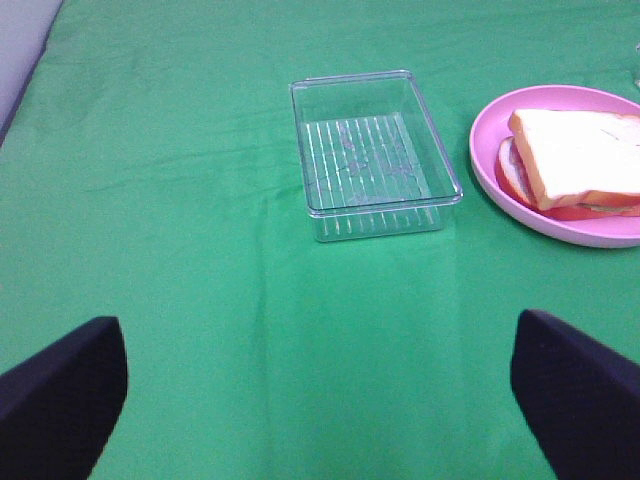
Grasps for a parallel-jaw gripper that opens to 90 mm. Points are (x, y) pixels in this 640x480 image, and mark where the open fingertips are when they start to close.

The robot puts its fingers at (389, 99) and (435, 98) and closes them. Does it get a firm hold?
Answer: No

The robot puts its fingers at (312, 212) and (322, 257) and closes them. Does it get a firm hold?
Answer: No

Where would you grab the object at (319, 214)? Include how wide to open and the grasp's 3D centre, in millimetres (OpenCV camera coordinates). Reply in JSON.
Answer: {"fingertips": [[399, 154], [447, 132]], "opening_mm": 63, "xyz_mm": [108, -76, 507]}

